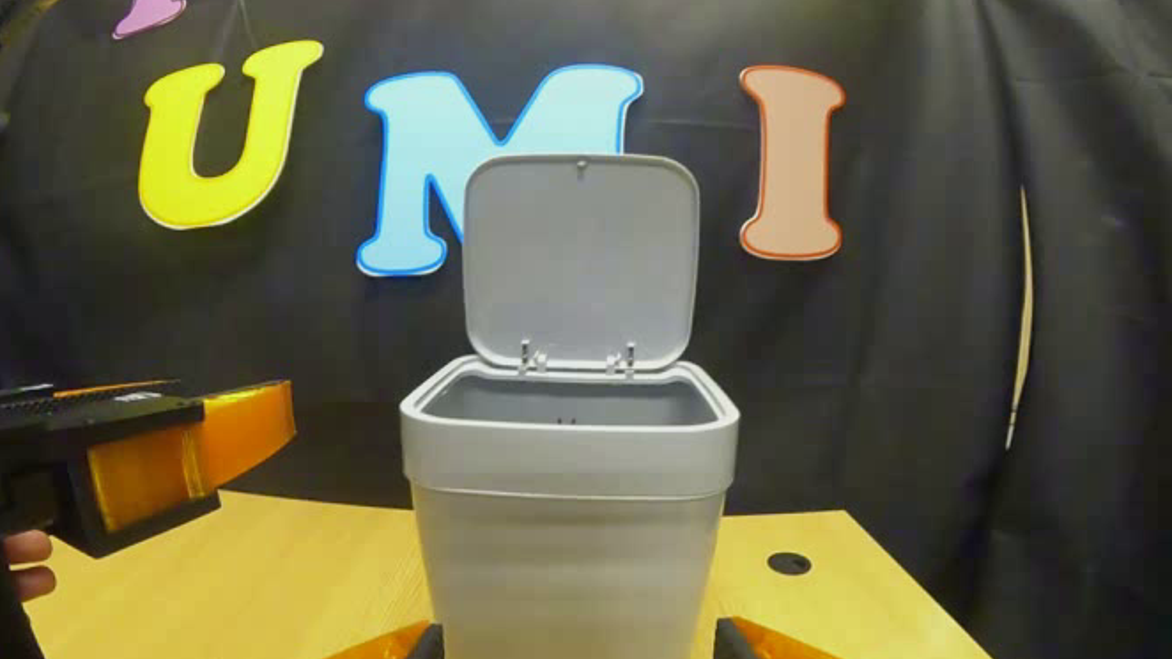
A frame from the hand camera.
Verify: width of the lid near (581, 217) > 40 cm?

No.

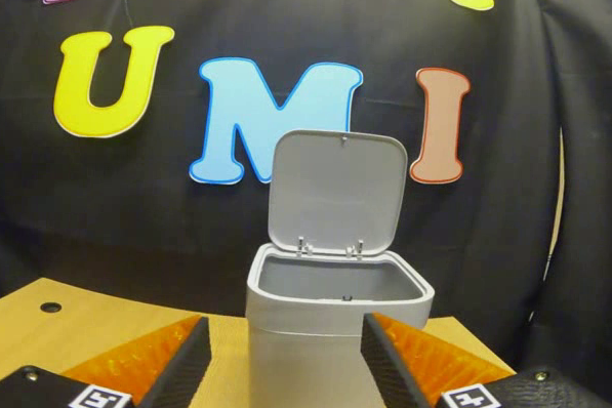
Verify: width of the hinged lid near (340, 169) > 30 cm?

No.

